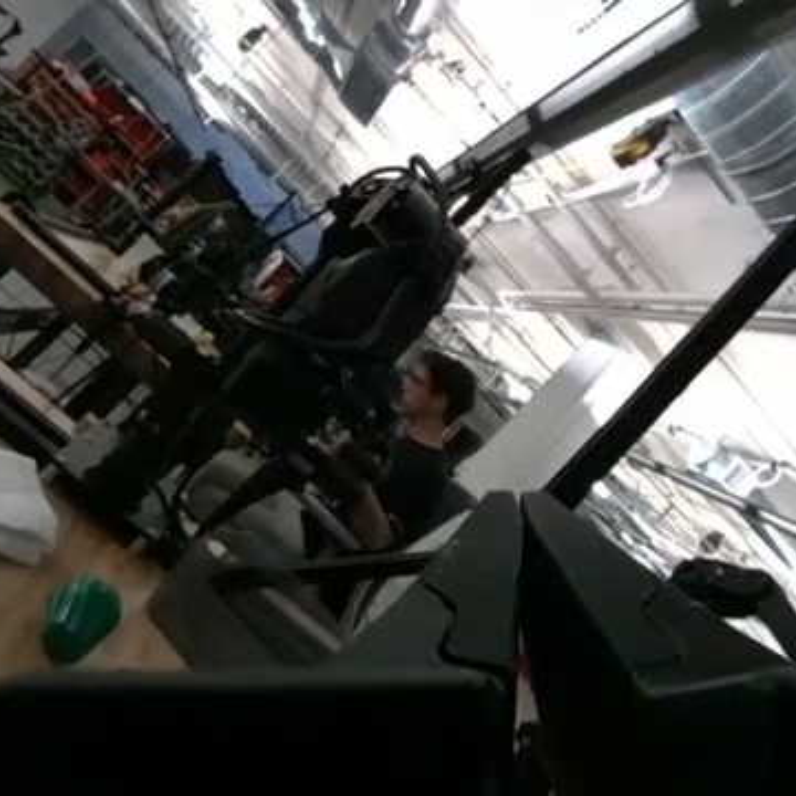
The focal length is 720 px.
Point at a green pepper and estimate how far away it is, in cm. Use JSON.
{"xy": [85, 600], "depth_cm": 50.0}
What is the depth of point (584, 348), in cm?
518.7
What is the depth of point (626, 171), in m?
3.849
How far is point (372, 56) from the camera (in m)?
4.530
